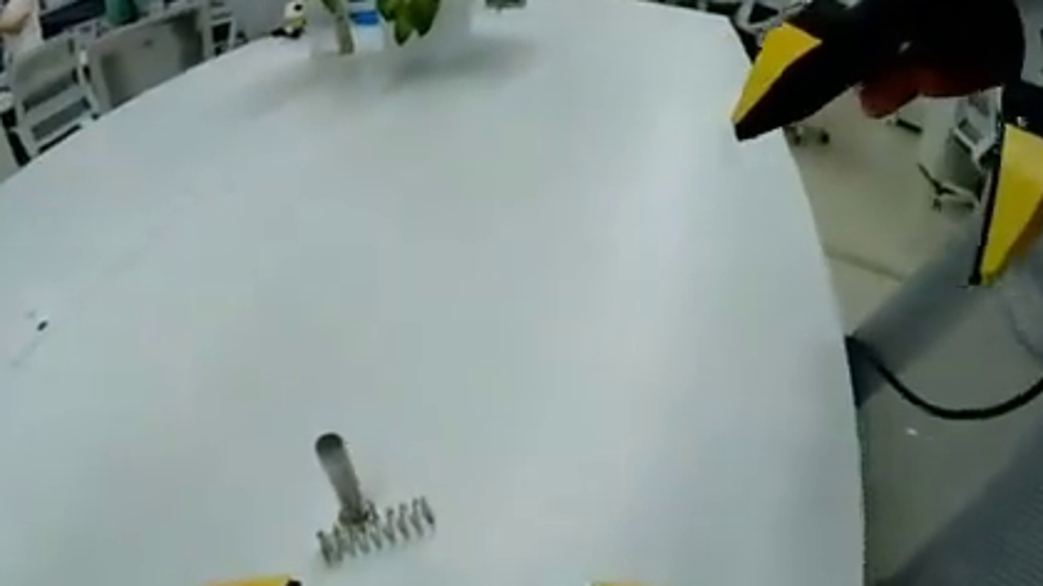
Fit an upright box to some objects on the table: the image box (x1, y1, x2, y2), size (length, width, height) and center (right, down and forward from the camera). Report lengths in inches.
1. metal bolt: [315, 432, 372, 524], [0.4, 0.4, 2.2], [-2.8, 3.1, 7.6] in

